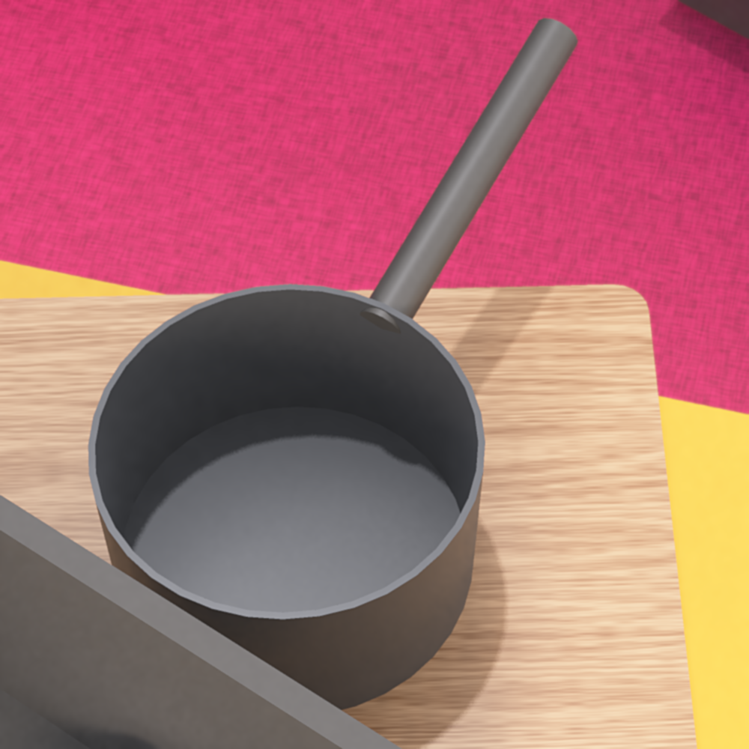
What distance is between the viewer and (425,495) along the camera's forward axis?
3.592 feet

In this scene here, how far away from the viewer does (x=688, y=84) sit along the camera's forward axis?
2.352m

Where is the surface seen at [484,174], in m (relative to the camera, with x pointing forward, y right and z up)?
(1.072, 0.050, 0.092)

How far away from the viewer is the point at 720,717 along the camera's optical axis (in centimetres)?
103.6

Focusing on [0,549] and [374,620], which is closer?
[0,549]

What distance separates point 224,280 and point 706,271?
45.6cm

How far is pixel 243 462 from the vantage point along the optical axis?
1106mm

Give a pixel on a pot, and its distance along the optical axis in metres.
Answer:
(317, 446), 1.110 metres

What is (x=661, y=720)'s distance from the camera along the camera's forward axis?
1033mm

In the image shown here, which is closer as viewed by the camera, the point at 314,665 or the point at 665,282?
the point at 314,665

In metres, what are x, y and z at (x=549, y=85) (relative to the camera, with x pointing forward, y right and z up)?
(1.095, 0.082, 0.135)

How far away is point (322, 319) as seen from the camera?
1.066 meters

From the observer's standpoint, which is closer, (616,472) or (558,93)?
(616,472)

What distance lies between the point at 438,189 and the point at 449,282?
3.754 feet

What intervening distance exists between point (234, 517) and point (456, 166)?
192mm

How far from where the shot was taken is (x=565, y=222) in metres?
2.254

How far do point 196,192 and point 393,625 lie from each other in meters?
1.331

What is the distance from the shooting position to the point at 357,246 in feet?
7.349
